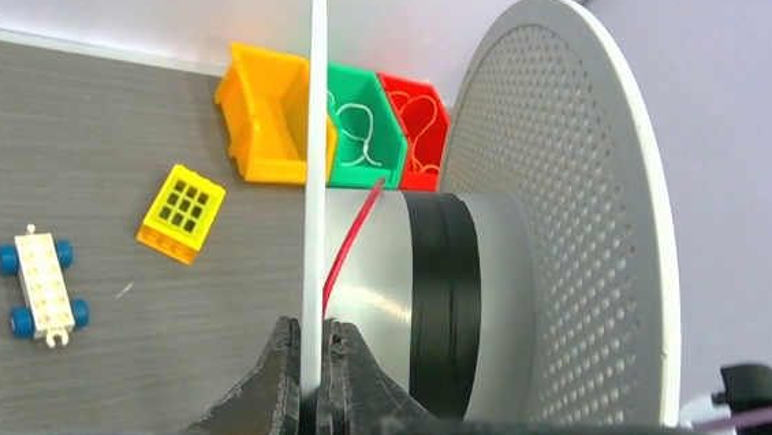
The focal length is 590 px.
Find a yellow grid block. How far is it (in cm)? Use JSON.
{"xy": [183, 212], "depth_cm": 64.1}
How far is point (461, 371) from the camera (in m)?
0.162
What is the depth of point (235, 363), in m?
0.618
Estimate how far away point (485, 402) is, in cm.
16.4
